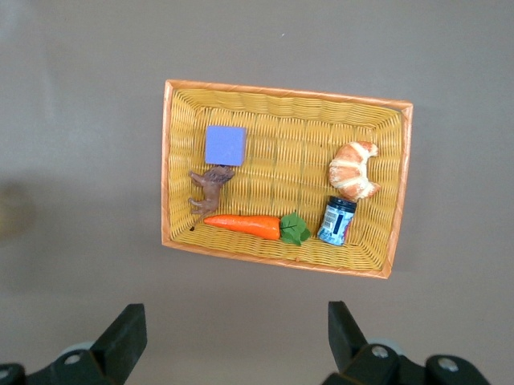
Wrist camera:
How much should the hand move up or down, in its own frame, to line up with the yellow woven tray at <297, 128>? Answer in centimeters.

12.9 cm up

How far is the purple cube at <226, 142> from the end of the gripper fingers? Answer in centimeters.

About 36.8 cm

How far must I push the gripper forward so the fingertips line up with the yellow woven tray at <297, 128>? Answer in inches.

About 15.7 in

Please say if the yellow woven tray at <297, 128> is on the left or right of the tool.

Right

